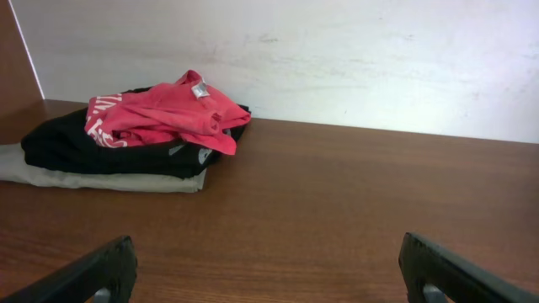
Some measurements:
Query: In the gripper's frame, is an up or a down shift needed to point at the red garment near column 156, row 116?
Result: down
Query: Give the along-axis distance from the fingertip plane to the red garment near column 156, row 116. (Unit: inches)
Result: 12.2
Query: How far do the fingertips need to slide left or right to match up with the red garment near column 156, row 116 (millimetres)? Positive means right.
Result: -167
